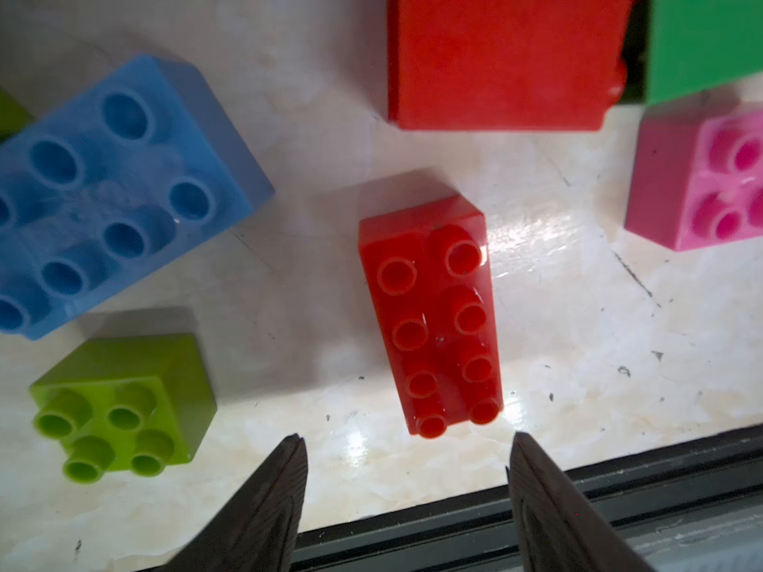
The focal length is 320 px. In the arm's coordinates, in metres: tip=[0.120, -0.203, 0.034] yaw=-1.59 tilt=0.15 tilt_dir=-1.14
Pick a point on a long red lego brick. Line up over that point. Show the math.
Long red lego brick: pixel (432, 317)
Going straight down, the gripper lands at: (393, 389)
Gap right in the picture ≈ 0.008 m
Gap up in the picture ≈ 0.041 m
Picture right, in the arm's axes = (cos(yaw), sin(yaw)) = (cos(-1.59), sin(-1.59)) = (-0.019, -1.000)
Picture up, in the arm's axes = (-sin(yaw), cos(yaw)) = (1.000, -0.019)
Move = gap right × picture right + gap up × picture up = 0.008 × (-0.019, -1.000) + 0.041 × (1.000, -0.019) = (0.041, -0.009) m
New position = tip + move = (0.120, -0.203) + (0.041, -0.009) = (0.161, -0.212) m
Distance to move = √(0.041² + (-0.009)²) = 0.042 m
Lined up already (within 0.02 m)? 0.042 ≥ 0.02, so no
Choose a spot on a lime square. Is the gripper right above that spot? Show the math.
Lime square: pixel (125, 405)
Going straight down, the gripper lands at: (393, 389)
Gap right in the picture ≈ -0.070 m
Gap up in the picture ≈ 0.025 m (measured in the arm's xy plane; from this camera angle, the point appears below the landing spot)
Picture right, in the arm's axes = (cos(yaw), sin(yaw)) = (cos(-1.59), sin(-1.59)) = (-0.019, -1.000)
Picture up, in the arm's axes = (-sin(yaw), cos(yaw)) = (1.000, -0.019)
Move = gap right × picture right + gap up × picture up = -0.070 × (-0.019, -1.000) + 0.025 × (1.000, -0.019) = (0.026, 0.070) m
New position = tip + move = (0.120, -0.203) + (0.026, 0.070) = (0.146, -0.133) m
Distance to move = √(0.026² + 0.070²) = 0.075 m
Lined up (within 0.02 m)? 0.075 ≥ 0.02, so no
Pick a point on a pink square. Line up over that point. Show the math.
Pink square: pixel (720, 174)
Going straight down, the gripper lands at: (393, 389)
Gap right in the picture ≈ 0.083 m
Gap up in the picture ≈ 0.074 m
Picture right, in the arm's axes = (cos(yaw), sin(yaw)) = (cos(-1.59), sin(-1.59)) = (-0.019, -1.000)
Picture up, in the arm's axes = (-sin(yaw), cos(yaw)) = (1.000, -0.019)
Move = gap right × picture right + gap up × picture up = 0.083 × (-0.019, -1.000) + 0.074 × (1.000, -0.019) = (0.072, -0.084) m
New position = tip + move = (0.120, -0.203) + (0.072, -0.084) = (0.192, -0.287) m
Distance to move = √(0.072² + (-0.084)²) = 0.111 m
Lined up already (within 0.02 m)? 0.111 ≥ 0.02, so no
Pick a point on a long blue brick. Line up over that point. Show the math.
Long blue brick: pixel (91, 198)
Going straight down, the gripper lands at: (393, 389)
Gap right in the picture ≈ -0.062 m
Gap up in the picture ≈ 0.072 m
Picture right, in the arm's axes = (cos(yaw), sin(yaw)) = (cos(-1.59), sin(-1.59)) = (-0.019, -1.000)
Picture up, in the arm's axes = (-sin(yaw), cos(yaw)) = (1.000, -0.019)
Move = gap right × picture right + gap up × picture up = -0.062 × (-0.019, -1.000) + 0.072 × (1.000, -0.019) = (0.073, 0.061) m
New position = tip + move = (0.120, -0.203) + (0.073, 0.061) = (0.193, -0.142) m
Distance to move = √(0.073² + 0.061²) = 0.095 m
Lined up already (within 0.02 m)? 0.095 ≥ 0.02, so no
